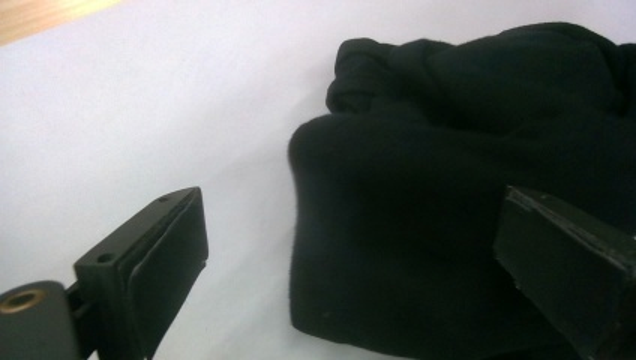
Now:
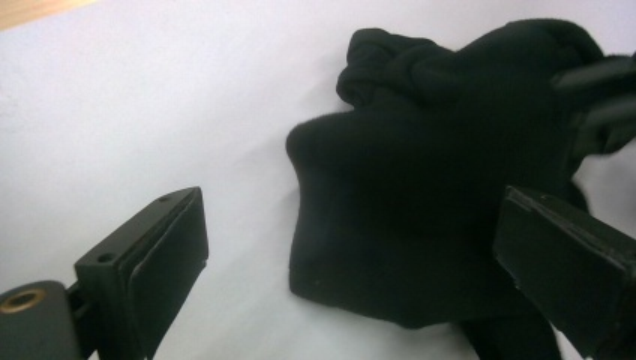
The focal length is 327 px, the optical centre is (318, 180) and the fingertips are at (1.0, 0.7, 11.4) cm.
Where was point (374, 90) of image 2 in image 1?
[369, 100]
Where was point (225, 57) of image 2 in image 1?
[207, 74]
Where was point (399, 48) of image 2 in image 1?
[390, 57]
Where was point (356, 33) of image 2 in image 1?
[343, 44]
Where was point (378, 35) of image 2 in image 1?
[367, 45]
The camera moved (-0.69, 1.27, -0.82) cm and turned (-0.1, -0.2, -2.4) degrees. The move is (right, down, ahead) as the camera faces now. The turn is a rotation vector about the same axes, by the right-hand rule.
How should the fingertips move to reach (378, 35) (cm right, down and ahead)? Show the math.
Same point in image 1: (367, 45)
Lens distortion: small, but the parallax is too slight for a reliable depth
Depth by eye: about 21.8 cm
Right of the camera = (x - centre x) * depth / focal length = (378 - 318) * 21.8 / 327 = 4.0 cm
Down from the camera = (y - centre y) * depth / focal length = (35 - 180) * 21.8 / 327 = -9.7 cm
From the fingertips = (right, down, depth) - fingertips = (4.0, -9.7, 21.8) - (1.0, 0.7, 11.4) = (3.0, -10.4, 10.4) cm
If I closed now, would that point be between the fingertips? no
